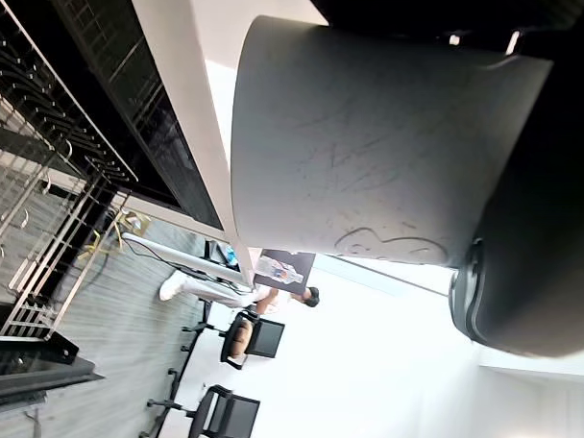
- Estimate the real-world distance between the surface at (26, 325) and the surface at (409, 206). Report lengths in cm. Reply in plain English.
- The vector from the surface at (26, 325) to the surface at (409, 206) has a length of 64.9 centimetres.
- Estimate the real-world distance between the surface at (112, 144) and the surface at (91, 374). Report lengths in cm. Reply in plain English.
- The vector from the surface at (112, 144) to the surface at (91, 374) has a length of 38.7 centimetres.
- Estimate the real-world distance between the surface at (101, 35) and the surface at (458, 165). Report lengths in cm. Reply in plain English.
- The vector from the surface at (101, 35) to the surface at (458, 165) has a length of 30.7 centimetres.
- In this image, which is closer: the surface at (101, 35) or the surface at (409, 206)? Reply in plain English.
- Of the surface at (101, 35) and the surface at (409, 206), nearest the camera position is the surface at (409, 206).
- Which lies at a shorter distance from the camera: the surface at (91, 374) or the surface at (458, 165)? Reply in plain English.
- Checking the surface at (91, 374) against the surface at (458, 165), the one with less depth is the surface at (458, 165).
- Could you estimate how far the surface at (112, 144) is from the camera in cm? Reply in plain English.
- The camera sees the surface at (112, 144) at a depth of 48.5 centimetres.
